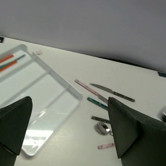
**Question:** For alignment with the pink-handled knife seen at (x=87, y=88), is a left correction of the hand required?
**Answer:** nope

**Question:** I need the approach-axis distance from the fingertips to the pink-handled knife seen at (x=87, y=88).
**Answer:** 10.9 inches

